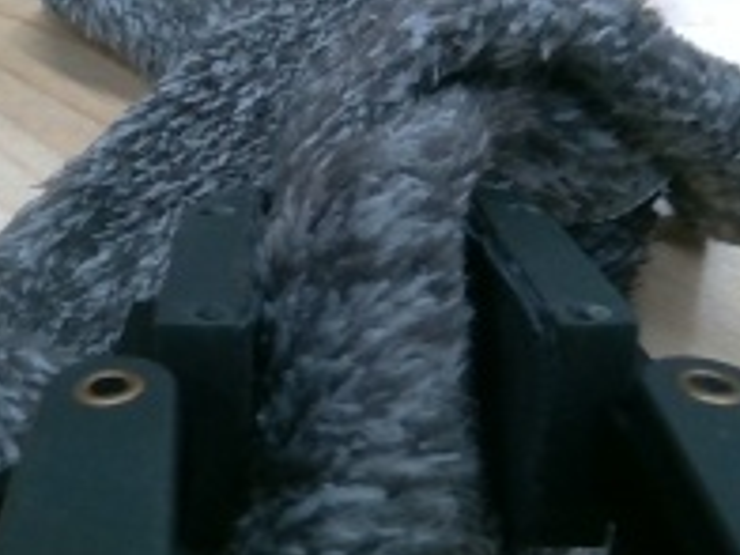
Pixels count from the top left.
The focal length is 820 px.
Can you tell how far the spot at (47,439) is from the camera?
~61mm
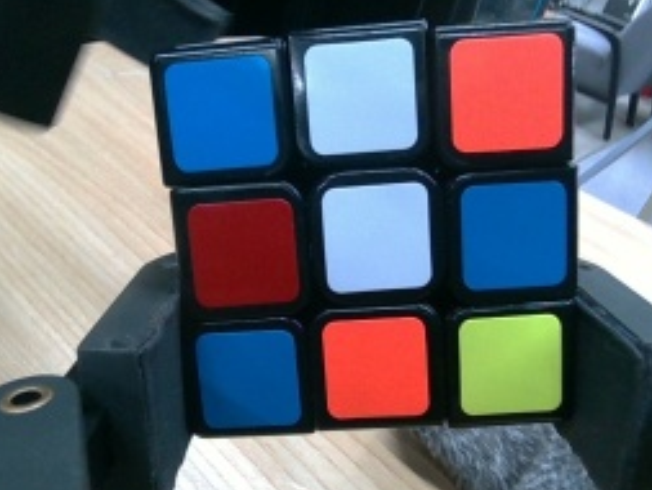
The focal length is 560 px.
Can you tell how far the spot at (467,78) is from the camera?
~76mm
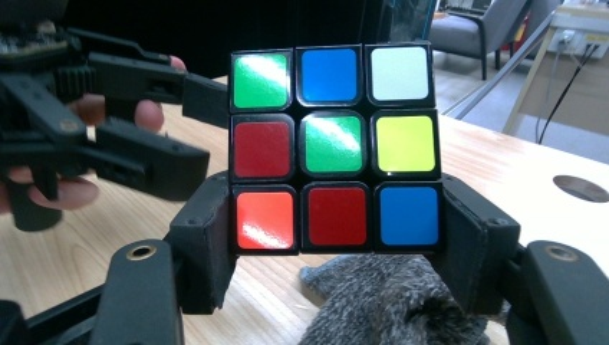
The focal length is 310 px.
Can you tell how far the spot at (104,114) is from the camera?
~188mm
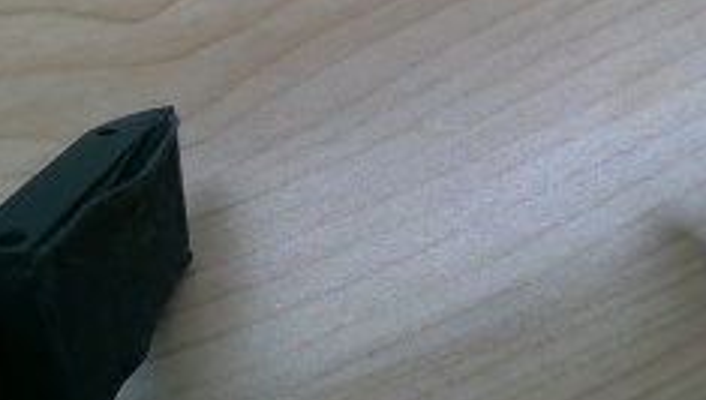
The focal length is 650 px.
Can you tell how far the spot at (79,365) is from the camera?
~65mm
